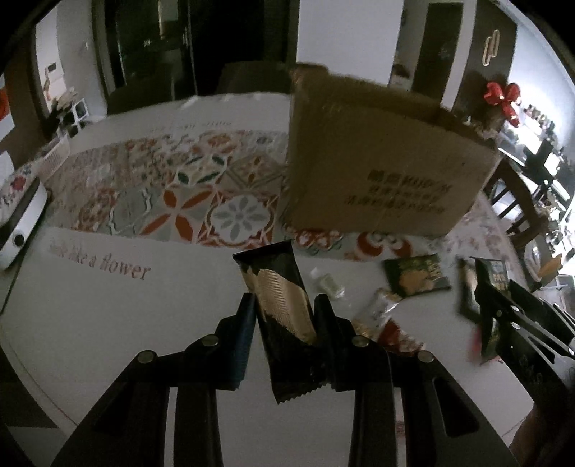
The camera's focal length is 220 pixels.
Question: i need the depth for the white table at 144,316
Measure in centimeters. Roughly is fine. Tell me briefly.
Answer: From the lens, the white table at 144,316 is about 18 cm away.

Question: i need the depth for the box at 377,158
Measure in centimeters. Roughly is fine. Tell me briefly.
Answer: From the lens, the box at 377,158 is about 16 cm away.

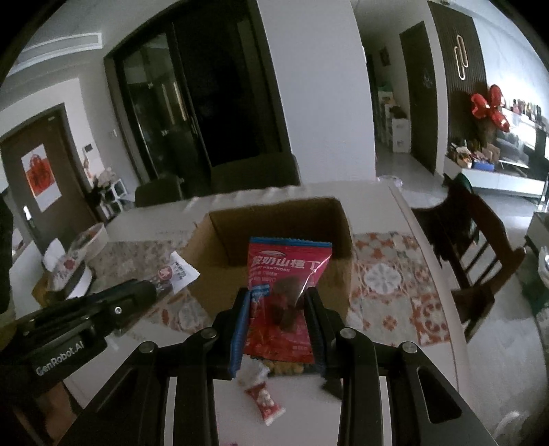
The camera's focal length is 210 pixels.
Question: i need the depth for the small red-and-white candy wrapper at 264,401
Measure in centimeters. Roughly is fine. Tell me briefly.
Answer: From the lens, the small red-and-white candy wrapper at 264,401 is about 21 cm away.

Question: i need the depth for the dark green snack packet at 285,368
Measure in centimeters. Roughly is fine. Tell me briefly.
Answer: From the lens, the dark green snack packet at 285,368 is about 26 cm away.

